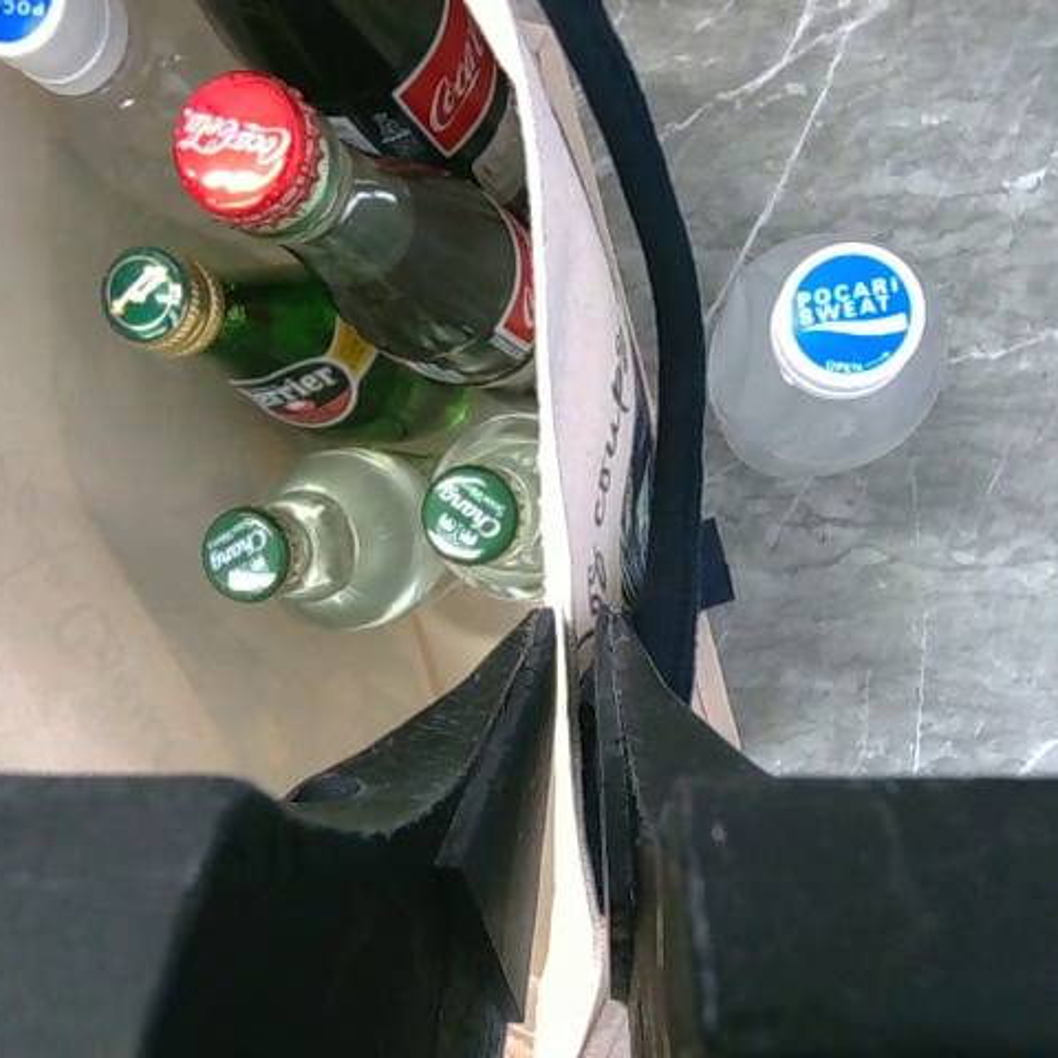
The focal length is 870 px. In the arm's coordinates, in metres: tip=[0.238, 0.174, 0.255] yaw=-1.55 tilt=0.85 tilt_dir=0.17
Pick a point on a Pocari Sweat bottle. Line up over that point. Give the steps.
Pocari Sweat bottle: at (829, 358)
Where the gripper would land: (571, 631)
Offset right in the picture ~ 0.046 m
Offset up in the picture ~ 0.052 m
Picture right, in the arm's axes = (cos(yaw), sin(yaw)) = (cos(-1.55), sin(-1.55)) = (0.021, -1.000)
Picture up, in the arm's axes = (-sin(yaw), cos(yaw)) = (1.000, 0.021)
Move = offset right * picture right + offset up * picture up = 0.046 * (0.021, -1.000) + 0.052 * (1.000, 0.021) = (0.053, -0.045) m
Goal = tip + move = (0.238, 0.174) + (0.053, -0.045) = (0.291, 0.129) m
Distance to move = sqrt(0.053**2 + (-0.045)**2) = 0.070 m
Lined up to begin with (within 0.02 m)? 0.070 >= 0.02, so no
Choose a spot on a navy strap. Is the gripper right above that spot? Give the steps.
Navy strap: at (666, 607)
Where the gripper would land: (571, 631)
Offset right in the picture ~ 0.013 m
Offset up in the picture ~ 0.001 m
Picture right, in the arm's axes = (cos(yaw), sin(yaw)) = (cos(-1.55), sin(-1.55)) = (0.021, -1.000)
Picture up, in the arm's axes = (-sin(yaw), cos(yaw)) = (1.000, 0.021)
Move = offset right * picture right + offset up * picture up = 0.013 * (0.021, -1.000) + 0.001 * (1.000, 0.021) = (0.001, -0.013) m
Goal = tip + move = (0.238, 0.174) + (0.001, -0.013) = (0.239, 0.161) m
Distance to move = sqrt(0.001**2 + (-0.013)**2) = 0.013 m
Lined up (within 0.02 m)? 0.013 < 0.02, so yes
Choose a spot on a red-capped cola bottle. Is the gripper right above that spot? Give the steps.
Red-capped cola bottle: at (422, 263)
Where the gripper would land: (571, 631)
Offset right in the picture ~ -0.049 m
Offset up in the picture ~ 0.080 m
Picture right, in the arm's axes = (cos(yaw), sin(yaw)) = (cos(-1.55), sin(-1.55)) = (0.021, -1.000)
Picture up, in the arm's axes = (-sin(yaw), cos(yaw)) = (1.000, 0.021)
Move = offset right * picture right + offset up * picture up = -0.049 * (0.021, -1.000) + 0.080 * (1.000, 0.021) = (0.079, 0.051) m
Goal = tip + move = (0.238, 0.174) + (0.079, 0.051) = (0.317, 0.225) m
Distance to move = sqrt(0.079**2 + 0.051**2) = 0.094 m
Lined up (within 0.02 m)? 0.094 >= 0.02, so no
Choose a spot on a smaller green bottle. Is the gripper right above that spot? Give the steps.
Smaller green bottle: at (294, 358)
Where the gripper would land: (571, 631)
Offset right in the picture ~ -0.113 m
Offset up in the picture ~ 0.066 m
Picture right, in the arm's axes = (cos(yaw), sin(yaw)) = (cos(-1.55), sin(-1.55)) = (0.021, -1.000)
Picture up, in the arm's axes = (-sin(yaw), cos(yaw)) = (1.000, 0.021)
Move = offset right * picture right + offset up * picture up = -0.113 * (0.021, -1.000) + 0.066 * (1.000, 0.021) = (0.064, 0.114) m
Goal = tip + move = (0.238, 0.174) + (0.064, 0.114) = (0.302, 0.288) m
Distance to move = sqrt(0.064**2 + 0.114**2) = 0.131 m
Lined up (within 0.02 m)? 0.131 >= 0.02, so no
